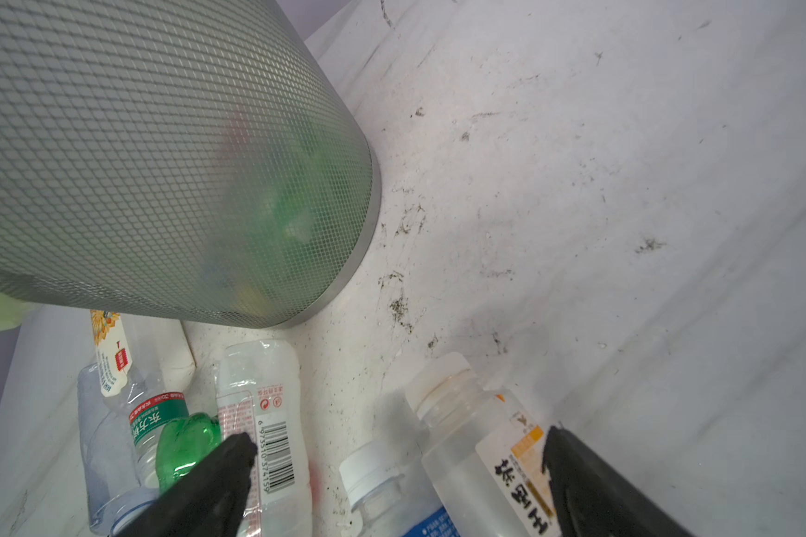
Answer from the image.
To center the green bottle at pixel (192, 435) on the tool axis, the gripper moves 14.6 centimeters to the left and 10.8 centimeters down.
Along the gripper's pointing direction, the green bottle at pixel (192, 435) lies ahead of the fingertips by 8.6 centimeters.
